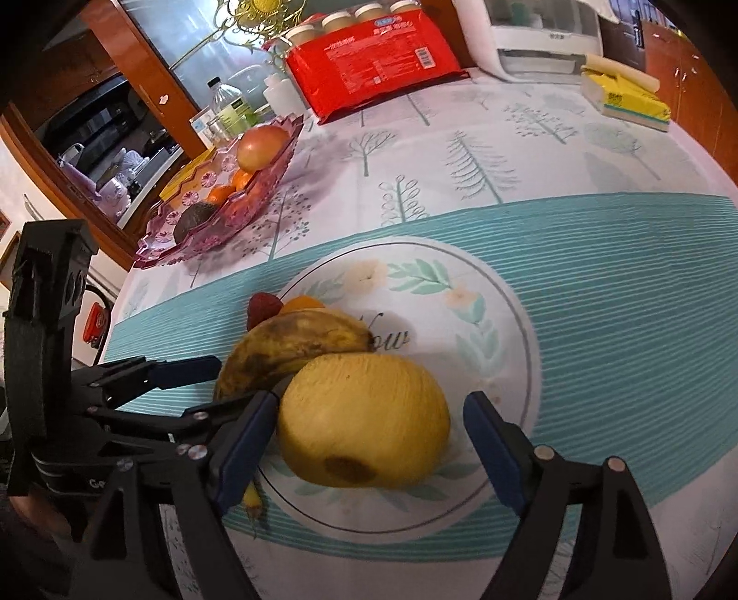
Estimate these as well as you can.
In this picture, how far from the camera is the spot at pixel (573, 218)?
16.4 centimetres

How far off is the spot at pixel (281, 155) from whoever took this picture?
21.9 centimetres

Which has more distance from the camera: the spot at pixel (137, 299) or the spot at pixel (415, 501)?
The spot at pixel (137, 299)

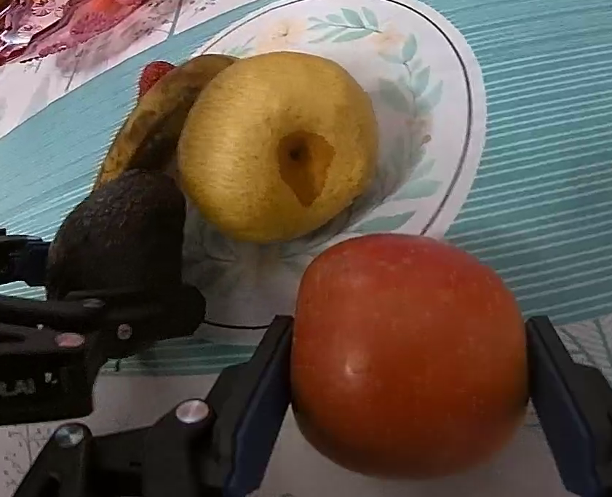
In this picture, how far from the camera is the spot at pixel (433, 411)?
8.5 centimetres

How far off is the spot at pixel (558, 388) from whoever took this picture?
7.9 centimetres

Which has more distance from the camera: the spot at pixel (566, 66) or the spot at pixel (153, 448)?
The spot at pixel (566, 66)

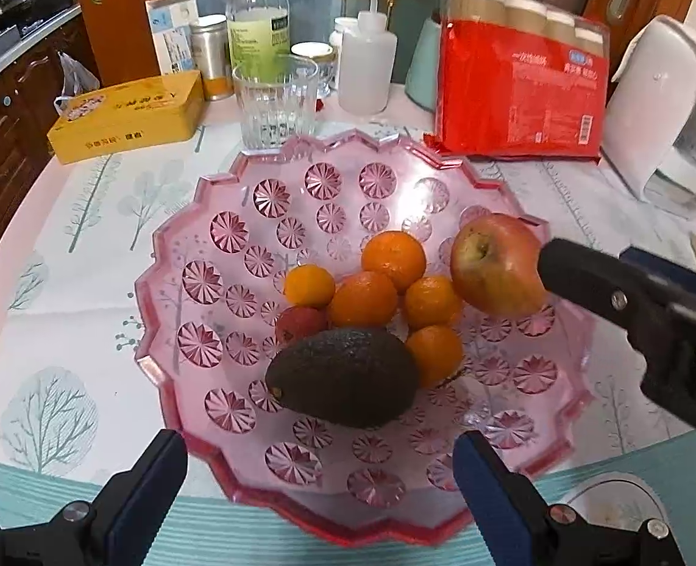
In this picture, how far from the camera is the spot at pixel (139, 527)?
6.5 centimetres

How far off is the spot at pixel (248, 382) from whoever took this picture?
20.4 centimetres

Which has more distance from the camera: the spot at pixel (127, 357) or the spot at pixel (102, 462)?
The spot at pixel (127, 357)

